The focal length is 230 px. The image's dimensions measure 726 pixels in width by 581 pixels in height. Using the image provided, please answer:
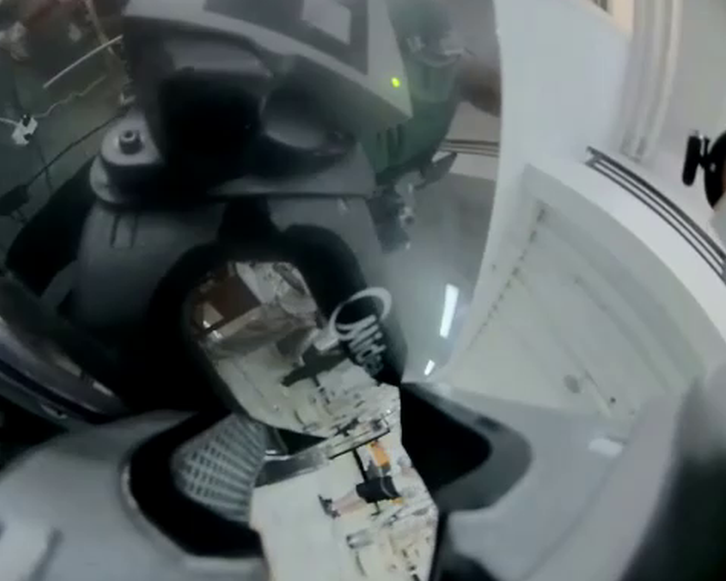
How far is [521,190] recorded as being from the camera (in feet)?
4.712

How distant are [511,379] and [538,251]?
202.4 cm

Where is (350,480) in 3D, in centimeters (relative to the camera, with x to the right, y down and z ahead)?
(-9.4, 309.5, 319.8)

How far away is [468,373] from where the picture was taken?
4330 millimetres

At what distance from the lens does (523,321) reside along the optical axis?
2.431 meters

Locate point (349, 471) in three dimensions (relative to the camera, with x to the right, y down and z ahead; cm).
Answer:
(-13.8, 315.1, 347.9)

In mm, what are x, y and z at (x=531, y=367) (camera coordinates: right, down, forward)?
(2062, 949, 2518)

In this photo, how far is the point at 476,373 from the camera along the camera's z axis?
4.038 m

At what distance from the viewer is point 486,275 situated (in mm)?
2279

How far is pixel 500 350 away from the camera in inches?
120.81

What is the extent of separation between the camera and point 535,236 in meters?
1.842

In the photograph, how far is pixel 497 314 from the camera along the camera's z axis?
9.308 feet

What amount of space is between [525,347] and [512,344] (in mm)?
220

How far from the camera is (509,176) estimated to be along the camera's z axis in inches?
50.52
